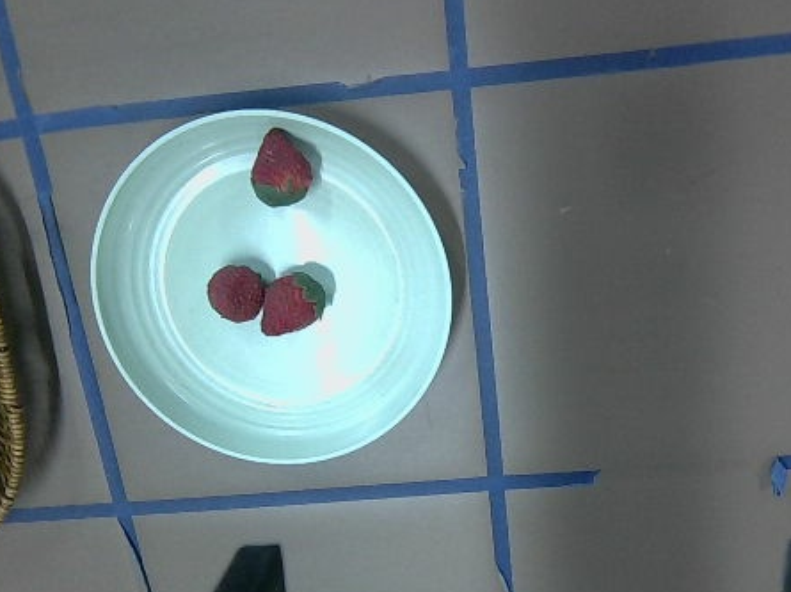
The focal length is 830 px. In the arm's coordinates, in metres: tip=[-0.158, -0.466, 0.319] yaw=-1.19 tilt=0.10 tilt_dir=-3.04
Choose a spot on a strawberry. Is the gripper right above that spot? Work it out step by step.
Strawberry: pixel (283, 171)
Spot straight below the gripper: (520, 259)
Gap right in the image ≈ -0.120 m
Gap up in the image ≈ 0.052 m
Image right, in the arm's axes = (cos(yaw), sin(yaw)) = (cos(-1.19), sin(-1.19)) = (0.372, -0.928)
Image up, in the arm's axes = (-sin(yaw), cos(yaw)) = (0.928, 0.372)
Move = gap right × image right + gap up × image up = -0.120 × (0.372, -0.928) + 0.052 × (0.928, 0.372) = (0.004, 0.131) m
Target = tip + move = (-0.158, -0.466) + (0.004, 0.131) = (-0.154, -0.335) m
Length of the move = √(0.004² + 0.131²) = 0.131 m
Lined up (within 0.02 m)? 0.131 ≥ 0.02, so no
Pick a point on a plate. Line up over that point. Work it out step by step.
Plate: pixel (306, 397)
Spot straight below the gripper: (520, 259)
Gap right in the image ≈ -0.125 m
Gap up in the image ≈ -0.079 m
Image right, in the arm's axes = (cos(yaw), sin(yaw)) = (cos(-1.19), sin(-1.19)) = (0.372, -0.928)
Image up, in the arm's axes = (-sin(yaw), cos(yaw)) = (0.928, 0.372)
Move = gap right × image right + gap up × image up = -0.125 × (0.372, -0.928) + (-0.079) × (0.928, 0.372) = (-0.120, 0.087) m
Target = tip + move = (-0.158, -0.466) + (-0.120, 0.087) = (-0.278, -0.379) m
Length of the move = √((-0.120)² + 0.087²) = 0.148 m
Lined up before the move (within 0.02 m)? 0.148 ≥ 0.02, so no
